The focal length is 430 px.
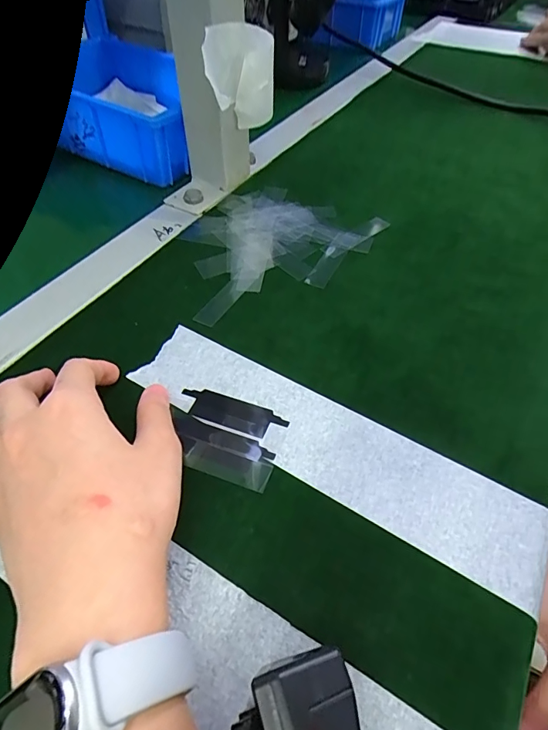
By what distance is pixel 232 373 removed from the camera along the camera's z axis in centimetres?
26.2

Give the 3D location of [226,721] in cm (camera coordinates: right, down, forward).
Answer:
(-1.7, 13.0, 15.8)

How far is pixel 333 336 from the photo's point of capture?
281mm

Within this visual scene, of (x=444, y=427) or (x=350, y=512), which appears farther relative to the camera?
(x=444, y=427)

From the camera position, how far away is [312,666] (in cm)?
13.7

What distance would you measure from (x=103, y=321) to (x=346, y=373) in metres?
0.17

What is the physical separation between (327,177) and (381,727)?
1.321 feet

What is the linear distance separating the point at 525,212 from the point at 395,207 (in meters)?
0.12

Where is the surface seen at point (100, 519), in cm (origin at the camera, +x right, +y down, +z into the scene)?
(-5.9, 5.2, 14.7)

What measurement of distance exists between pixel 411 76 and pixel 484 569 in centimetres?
67.0

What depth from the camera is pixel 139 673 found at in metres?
0.12

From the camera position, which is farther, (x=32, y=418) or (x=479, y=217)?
(x=479, y=217)

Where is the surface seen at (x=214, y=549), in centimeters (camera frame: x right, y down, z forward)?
(-2.7, 8.4, 19.7)

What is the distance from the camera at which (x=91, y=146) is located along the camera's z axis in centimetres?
42.1

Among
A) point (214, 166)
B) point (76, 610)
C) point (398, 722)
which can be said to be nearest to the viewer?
point (76, 610)

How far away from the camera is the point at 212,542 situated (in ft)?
0.65

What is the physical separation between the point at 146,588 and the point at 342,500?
0.344 ft

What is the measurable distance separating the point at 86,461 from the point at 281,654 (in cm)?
10.8

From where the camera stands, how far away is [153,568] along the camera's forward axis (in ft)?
0.47

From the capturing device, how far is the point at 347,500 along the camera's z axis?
0.21 meters

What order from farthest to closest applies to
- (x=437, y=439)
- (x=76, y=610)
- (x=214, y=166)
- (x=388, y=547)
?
(x=214, y=166) > (x=437, y=439) > (x=388, y=547) > (x=76, y=610)

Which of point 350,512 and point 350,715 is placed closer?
point 350,715

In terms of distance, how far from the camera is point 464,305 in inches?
11.88
